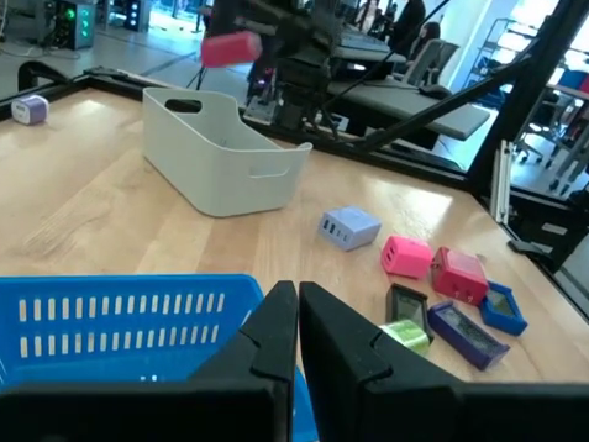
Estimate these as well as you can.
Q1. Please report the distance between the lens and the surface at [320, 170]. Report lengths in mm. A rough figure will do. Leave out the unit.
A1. 652

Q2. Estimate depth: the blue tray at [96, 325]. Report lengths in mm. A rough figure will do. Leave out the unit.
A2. 228

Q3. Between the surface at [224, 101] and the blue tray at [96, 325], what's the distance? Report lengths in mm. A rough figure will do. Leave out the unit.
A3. 423

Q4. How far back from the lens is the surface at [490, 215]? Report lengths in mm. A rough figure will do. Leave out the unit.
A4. 700

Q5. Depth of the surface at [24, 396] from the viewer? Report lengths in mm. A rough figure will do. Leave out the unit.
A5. 33

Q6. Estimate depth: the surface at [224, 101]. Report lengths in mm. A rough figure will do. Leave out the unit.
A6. 578

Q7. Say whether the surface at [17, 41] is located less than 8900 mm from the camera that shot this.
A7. yes

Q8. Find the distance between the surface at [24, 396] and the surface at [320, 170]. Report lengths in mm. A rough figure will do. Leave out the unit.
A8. 629

